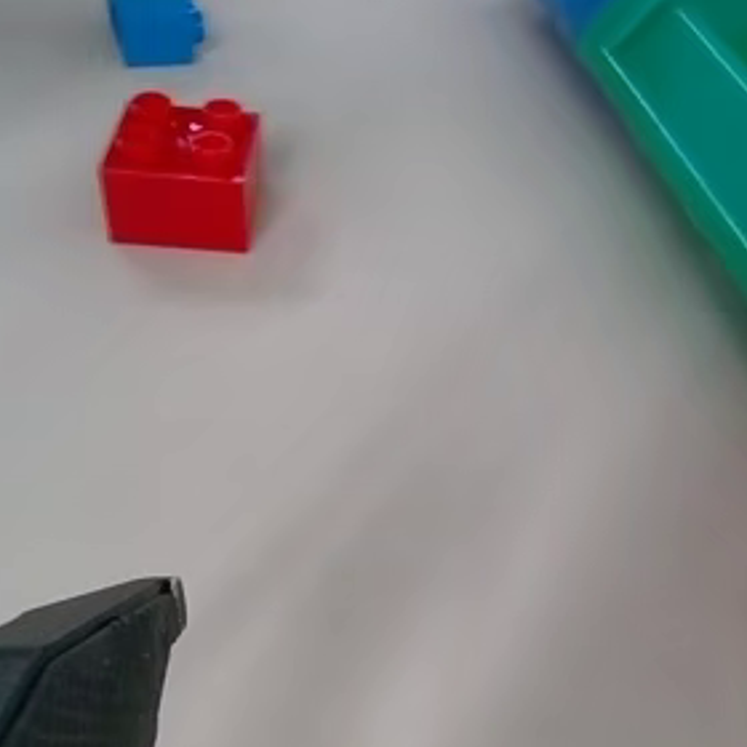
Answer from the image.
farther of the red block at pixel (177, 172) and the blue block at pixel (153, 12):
blue block
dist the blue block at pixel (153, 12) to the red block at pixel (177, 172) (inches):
3.4
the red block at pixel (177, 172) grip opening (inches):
1.3
